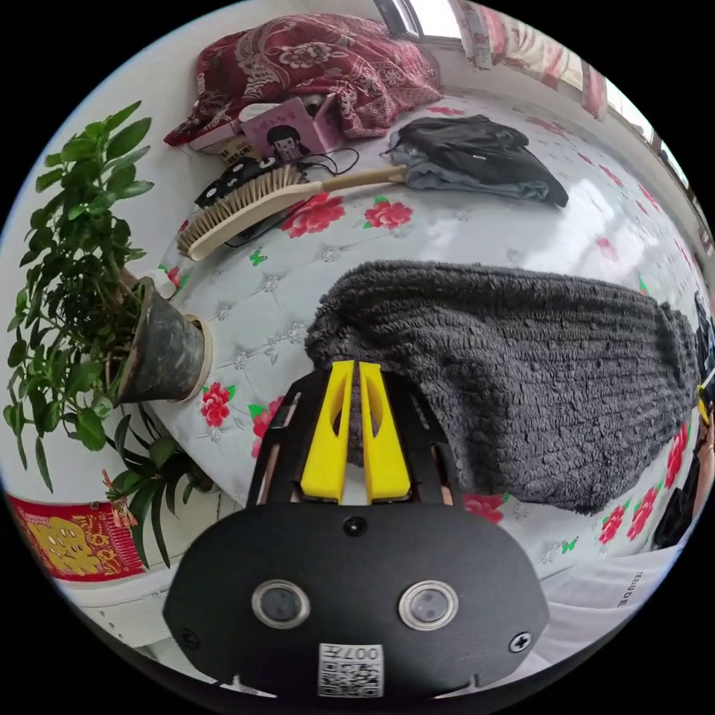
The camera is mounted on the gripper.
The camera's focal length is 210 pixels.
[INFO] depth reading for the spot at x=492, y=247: 26.6 centimetres
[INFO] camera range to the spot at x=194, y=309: 40.7 centimetres
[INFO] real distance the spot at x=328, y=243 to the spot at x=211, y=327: 29.2 centimetres
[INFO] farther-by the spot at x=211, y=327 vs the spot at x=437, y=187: 7.3 centimetres
